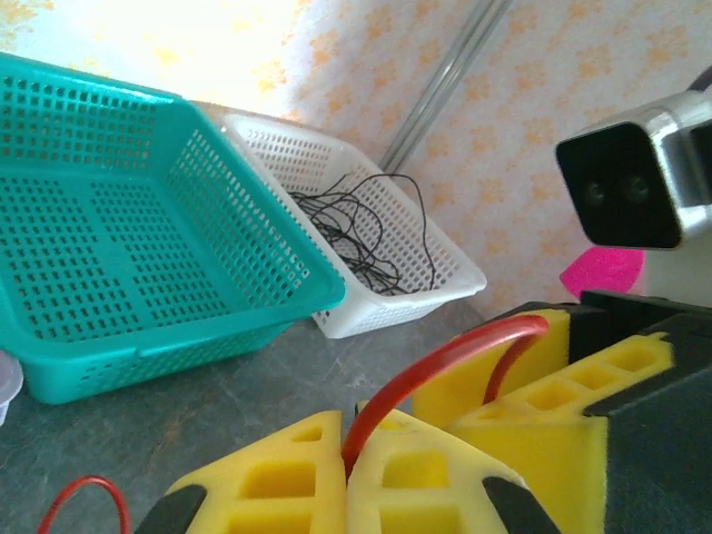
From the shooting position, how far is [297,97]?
0.66m

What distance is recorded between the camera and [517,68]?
28.98 inches

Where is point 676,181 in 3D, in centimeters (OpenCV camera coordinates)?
(9.1, -2.4, 12.0)

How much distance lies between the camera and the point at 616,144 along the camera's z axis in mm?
132

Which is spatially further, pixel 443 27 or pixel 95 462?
pixel 443 27

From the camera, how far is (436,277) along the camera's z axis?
0.63m

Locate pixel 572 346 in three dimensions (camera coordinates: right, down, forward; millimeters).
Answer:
(77, 27, 152)

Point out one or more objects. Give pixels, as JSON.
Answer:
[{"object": "red cable", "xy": [445, 356]}]

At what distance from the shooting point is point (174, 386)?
35.8cm

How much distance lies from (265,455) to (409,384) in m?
0.03

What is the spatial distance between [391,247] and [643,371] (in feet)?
1.87

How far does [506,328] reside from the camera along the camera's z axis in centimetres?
7.7

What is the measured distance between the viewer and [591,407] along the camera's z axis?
0.10 m

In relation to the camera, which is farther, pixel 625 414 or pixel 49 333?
pixel 49 333

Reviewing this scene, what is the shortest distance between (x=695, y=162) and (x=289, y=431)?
4.93 inches

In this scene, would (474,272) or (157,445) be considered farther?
(474,272)

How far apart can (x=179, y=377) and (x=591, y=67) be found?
0.72m

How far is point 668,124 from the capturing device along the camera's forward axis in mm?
118
